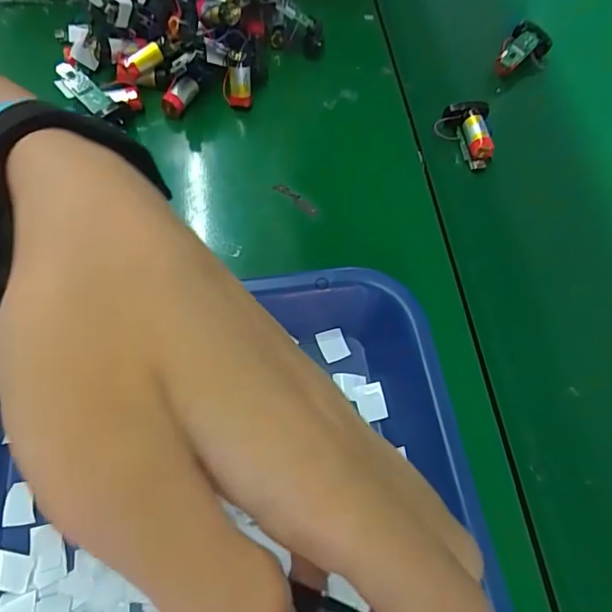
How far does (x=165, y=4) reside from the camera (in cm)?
36.9

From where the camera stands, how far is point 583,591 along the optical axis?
699 millimetres

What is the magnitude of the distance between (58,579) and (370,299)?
205mm

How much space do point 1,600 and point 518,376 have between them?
76.5cm

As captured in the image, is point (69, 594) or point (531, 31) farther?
point (531, 31)

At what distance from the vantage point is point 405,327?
0.282m

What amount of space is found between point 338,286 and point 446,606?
0.194m

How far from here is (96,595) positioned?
0.222 meters

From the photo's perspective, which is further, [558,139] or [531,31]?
[558,139]

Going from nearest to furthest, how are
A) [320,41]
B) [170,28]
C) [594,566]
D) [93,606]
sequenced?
[93,606] < [170,28] < [320,41] < [594,566]

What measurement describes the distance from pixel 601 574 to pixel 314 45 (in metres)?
0.793

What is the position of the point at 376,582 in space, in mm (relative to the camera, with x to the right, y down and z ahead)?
(13, 50, 88)

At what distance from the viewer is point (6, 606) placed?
0.218 meters

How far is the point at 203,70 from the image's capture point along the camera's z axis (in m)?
0.357

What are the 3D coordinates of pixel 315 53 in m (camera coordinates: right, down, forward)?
(0.008, -0.209, 0.402)

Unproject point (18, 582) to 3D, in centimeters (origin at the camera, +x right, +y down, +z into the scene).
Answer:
(-13.1, 12.6, 22.2)

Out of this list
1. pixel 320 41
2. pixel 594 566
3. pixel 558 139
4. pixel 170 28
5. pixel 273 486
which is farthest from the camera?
pixel 558 139

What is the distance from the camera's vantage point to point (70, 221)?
4.55 inches

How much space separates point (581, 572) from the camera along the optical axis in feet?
2.342

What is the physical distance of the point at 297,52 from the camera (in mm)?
403

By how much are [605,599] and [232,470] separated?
0.829 meters

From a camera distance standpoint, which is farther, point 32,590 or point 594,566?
point 594,566

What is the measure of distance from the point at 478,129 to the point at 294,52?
0.546 ft
